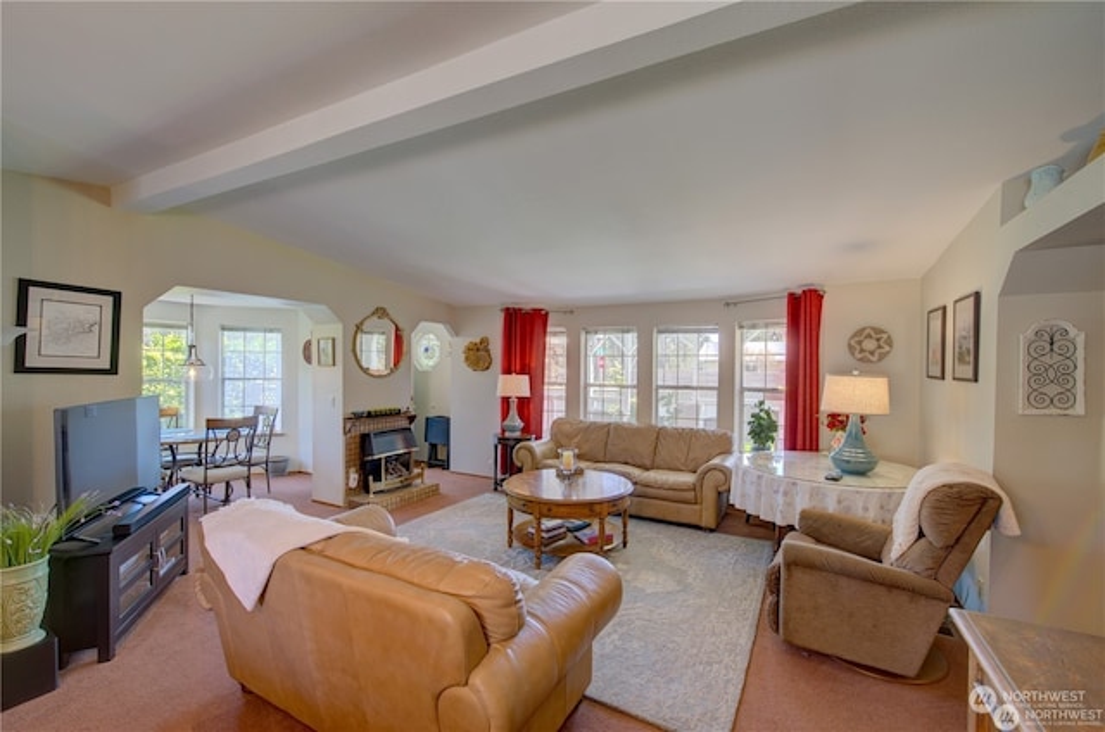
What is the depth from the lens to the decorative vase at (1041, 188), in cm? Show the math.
Opposite edges: (1024, 200), (1063, 171)
Actual size parallel to the image plane ≈ 21.7 cm
Size in pixels = sqrt((1063 - 1024)^2 + (200 - 171)^2) = 49 px
Focal length ≈ 480 px
Distance = focal length * actual size / size in pixels = 480 * 21.7 / 49 = 212.6 cm
